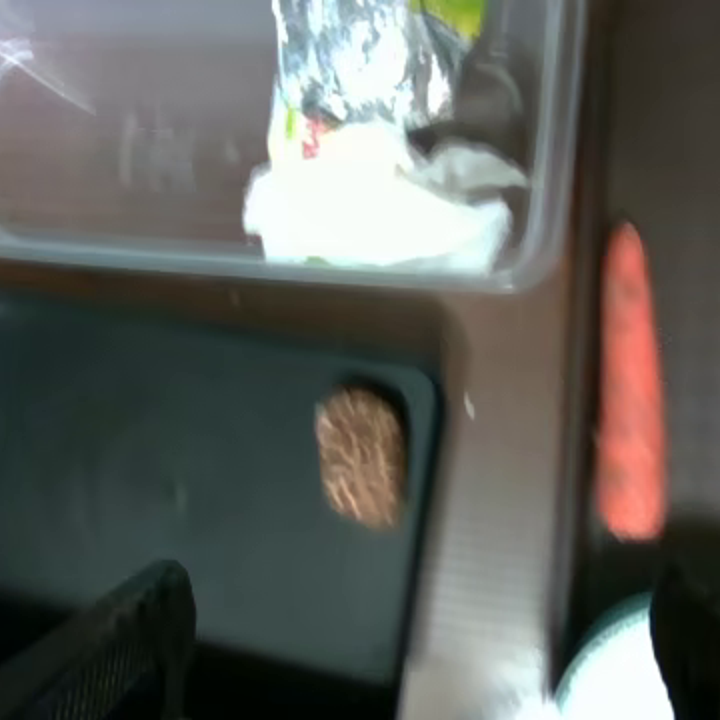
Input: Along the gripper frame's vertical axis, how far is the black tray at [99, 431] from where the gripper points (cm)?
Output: 10.7 cm down
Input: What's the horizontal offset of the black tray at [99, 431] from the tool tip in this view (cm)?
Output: 16.6 cm left
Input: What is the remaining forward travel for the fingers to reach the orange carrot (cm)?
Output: 16.4 cm
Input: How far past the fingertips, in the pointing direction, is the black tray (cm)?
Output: 21.3 cm
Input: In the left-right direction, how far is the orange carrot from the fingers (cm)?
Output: 8.9 cm right
